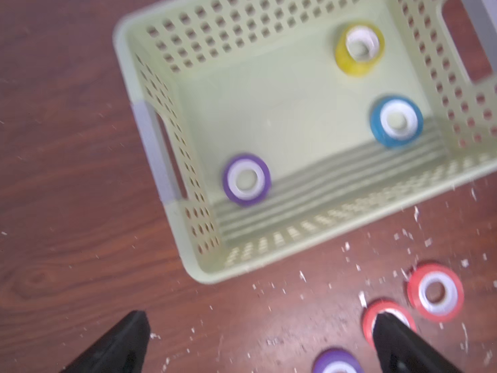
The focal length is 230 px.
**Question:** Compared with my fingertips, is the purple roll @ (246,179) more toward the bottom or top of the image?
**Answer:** top

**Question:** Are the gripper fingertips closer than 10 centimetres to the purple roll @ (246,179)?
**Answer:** nope

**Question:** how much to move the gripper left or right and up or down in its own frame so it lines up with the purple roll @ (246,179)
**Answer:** left 1.8 centimetres and down 2.3 centimetres

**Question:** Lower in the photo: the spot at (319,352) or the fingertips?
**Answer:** the spot at (319,352)

